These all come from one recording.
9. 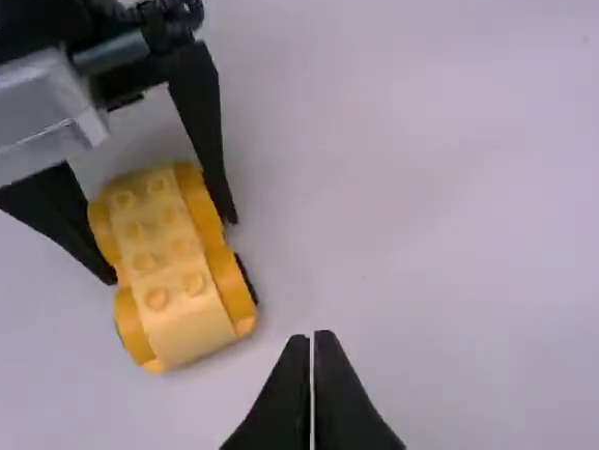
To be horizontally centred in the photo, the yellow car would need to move right.
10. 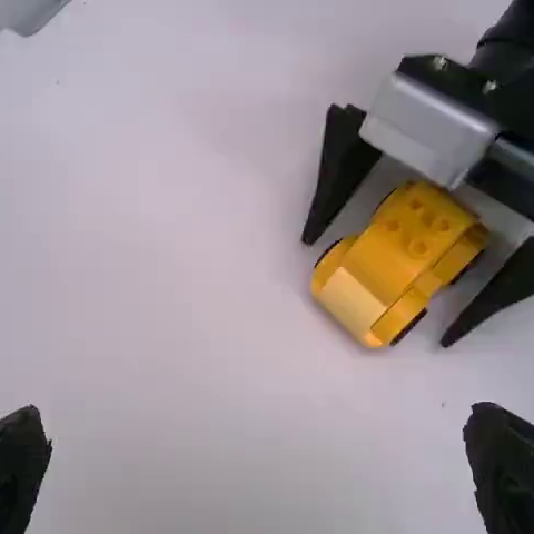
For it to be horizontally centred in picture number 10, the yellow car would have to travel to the left.
